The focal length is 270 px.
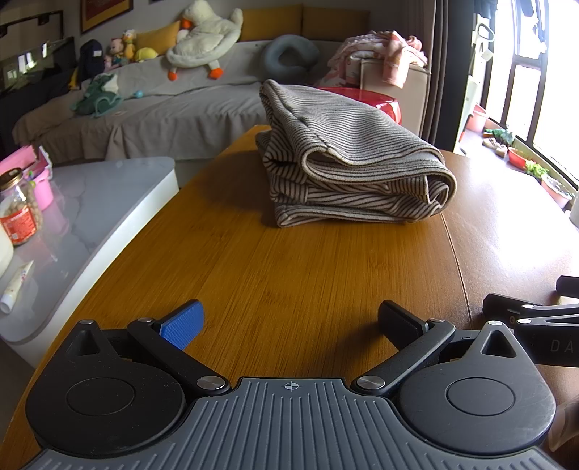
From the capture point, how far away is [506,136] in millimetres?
2170

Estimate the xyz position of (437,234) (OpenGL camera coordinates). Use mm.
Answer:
(130, 5, -213)

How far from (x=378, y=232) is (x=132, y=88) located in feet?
6.639

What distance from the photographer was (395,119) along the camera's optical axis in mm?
579

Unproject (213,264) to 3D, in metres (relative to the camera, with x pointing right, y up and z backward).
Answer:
(-0.054, -0.018, -0.185)

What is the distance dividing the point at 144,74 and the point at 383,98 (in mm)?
1669

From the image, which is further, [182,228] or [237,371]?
[182,228]

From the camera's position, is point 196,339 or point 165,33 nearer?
point 196,339

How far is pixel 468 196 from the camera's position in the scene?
267 millimetres

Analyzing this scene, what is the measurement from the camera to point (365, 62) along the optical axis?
28.97 inches

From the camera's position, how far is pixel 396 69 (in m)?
0.675

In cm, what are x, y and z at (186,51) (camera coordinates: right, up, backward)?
(-61.8, 112.7, -124.4)

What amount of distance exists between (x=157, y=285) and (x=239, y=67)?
153.9cm

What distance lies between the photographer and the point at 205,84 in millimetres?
1380

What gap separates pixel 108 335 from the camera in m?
0.082

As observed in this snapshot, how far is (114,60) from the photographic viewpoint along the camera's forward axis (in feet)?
4.871

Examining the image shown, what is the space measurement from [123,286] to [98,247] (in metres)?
0.293

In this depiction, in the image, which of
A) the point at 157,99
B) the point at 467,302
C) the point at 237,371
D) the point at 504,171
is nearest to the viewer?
the point at 237,371

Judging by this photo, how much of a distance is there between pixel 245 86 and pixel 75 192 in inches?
40.16

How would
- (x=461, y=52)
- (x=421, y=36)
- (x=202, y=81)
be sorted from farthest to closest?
(x=202, y=81) → (x=461, y=52) → (x=421, y=36)

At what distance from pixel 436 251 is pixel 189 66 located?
1699mm

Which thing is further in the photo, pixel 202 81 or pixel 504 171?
pixel 202 81

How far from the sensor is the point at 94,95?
1.277 metres
